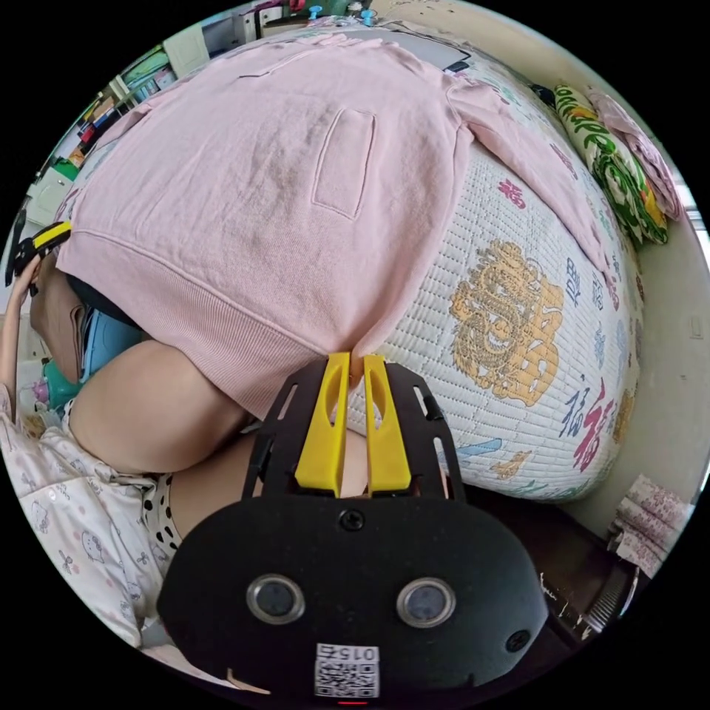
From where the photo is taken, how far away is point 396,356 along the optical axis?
0.252 metres

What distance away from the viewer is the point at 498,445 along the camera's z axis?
301mm
